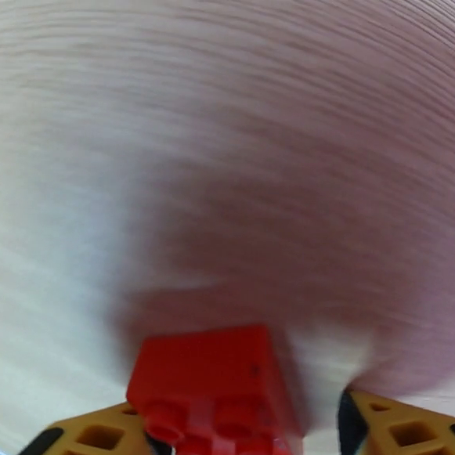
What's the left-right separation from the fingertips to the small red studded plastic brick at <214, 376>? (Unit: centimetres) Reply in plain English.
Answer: The lateral move that lines the hand up with the small red studded plastic brick at <214, 376> is 1.0 centimetres to the left.
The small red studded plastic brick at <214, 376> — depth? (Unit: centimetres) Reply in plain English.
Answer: From the viewpoint of this photo, the small red studded plastic brick at <214, 376> is 6.4 centimetres away.
